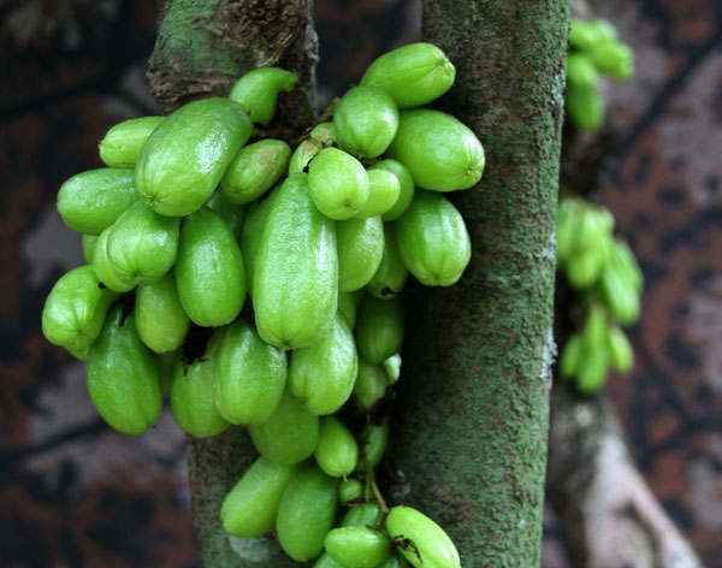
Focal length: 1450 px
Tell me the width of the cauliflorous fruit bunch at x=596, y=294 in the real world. Roughly 4.8cm.
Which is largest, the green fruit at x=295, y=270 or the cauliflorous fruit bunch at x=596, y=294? That would be the cauliflorous fruit bunch.
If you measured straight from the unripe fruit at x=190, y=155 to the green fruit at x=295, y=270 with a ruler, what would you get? The distance is about 6.3cm.
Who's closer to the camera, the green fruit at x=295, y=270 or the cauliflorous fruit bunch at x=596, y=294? It's the green fruit.
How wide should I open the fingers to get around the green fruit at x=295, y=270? I'd say 3.0cm.
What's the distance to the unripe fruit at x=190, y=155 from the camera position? Somewhere near 55.1cm.
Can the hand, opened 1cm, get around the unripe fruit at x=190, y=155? no
